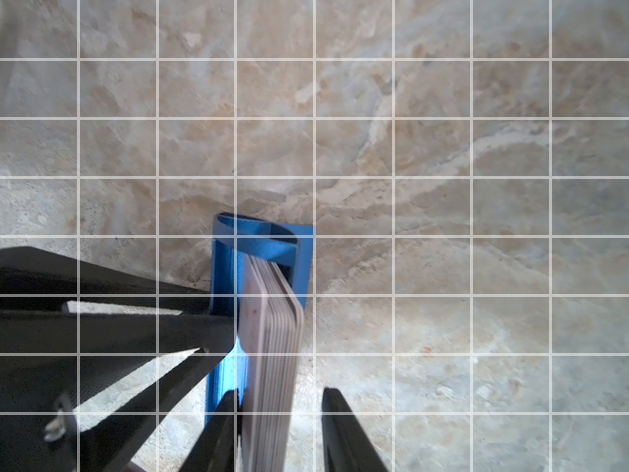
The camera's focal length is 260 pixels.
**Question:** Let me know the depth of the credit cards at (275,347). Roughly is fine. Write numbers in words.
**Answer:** six centimetres

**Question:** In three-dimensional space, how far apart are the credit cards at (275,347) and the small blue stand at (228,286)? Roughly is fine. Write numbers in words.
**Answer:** six centimetres

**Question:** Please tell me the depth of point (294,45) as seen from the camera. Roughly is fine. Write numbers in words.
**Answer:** eleven centimetres

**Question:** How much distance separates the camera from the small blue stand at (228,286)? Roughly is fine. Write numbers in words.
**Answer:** eleven centimetres

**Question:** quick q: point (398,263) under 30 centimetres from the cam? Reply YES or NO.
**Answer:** YES

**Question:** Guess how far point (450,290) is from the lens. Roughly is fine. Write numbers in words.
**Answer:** twelve centimetres

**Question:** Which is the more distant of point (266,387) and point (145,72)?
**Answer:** point (145,72)

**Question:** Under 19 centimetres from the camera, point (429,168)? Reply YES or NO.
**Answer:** YES

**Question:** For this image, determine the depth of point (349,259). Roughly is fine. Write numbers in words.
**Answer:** twelve centimetres

